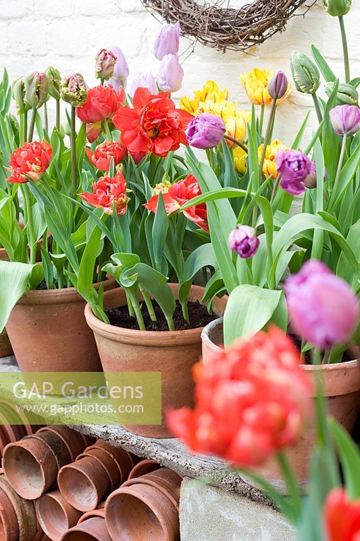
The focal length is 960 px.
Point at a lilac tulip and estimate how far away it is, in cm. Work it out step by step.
Location: (321, 306)
Edge pixels: (302, 267), (340, 343)
Size in the image = √((340 − 302)² + (343 − 267)²) = 85 px
True size ≈ 6.6 cm
Depth = focal length × true size ÷ size in the image = 960 × 6.6 ÷ 85 = 74.5 cm
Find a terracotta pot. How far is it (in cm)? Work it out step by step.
Location: (152, 354)
Edge pixels: (105, 293), (190, 404)
Size in the image = √((190 − 105)² + (404 − 293)²) = 140 px
True size ≈ 22.8 cm
Depth = focal length × true size ÷ size in the image = 960 × 22.8 ÷ 140 = 156.3 cm
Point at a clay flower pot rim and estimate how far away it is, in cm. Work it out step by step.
Location: (146, 335)
Edge pixels: (90, 326), (202, 326)
Size in the image = 202 − 90 = 112 px
True size ≈ 18.0 cm
Depth = focal length × true size ÷ size in the image = 960 × 18.0 ÷ 112 = 154.3 cm
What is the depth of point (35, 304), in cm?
172.9
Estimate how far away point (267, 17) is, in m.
1.768
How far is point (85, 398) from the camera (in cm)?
180.0
